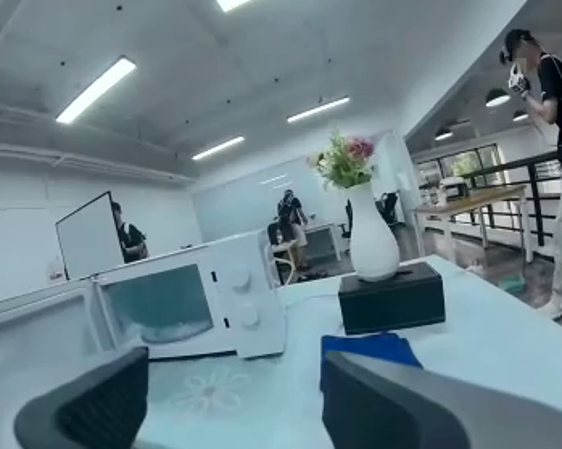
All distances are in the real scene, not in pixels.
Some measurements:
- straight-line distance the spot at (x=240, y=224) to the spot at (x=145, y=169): 260 centimetres
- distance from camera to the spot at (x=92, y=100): 205 centimetres
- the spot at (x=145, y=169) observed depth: 450 centimetres
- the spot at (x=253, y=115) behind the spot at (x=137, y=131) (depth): 136 centimetres
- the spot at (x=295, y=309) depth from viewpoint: 70 centimetres
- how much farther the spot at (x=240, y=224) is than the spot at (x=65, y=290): 558 centimetres
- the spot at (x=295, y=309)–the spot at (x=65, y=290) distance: 61 centimetres
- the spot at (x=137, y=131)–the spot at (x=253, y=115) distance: 277 centimetres
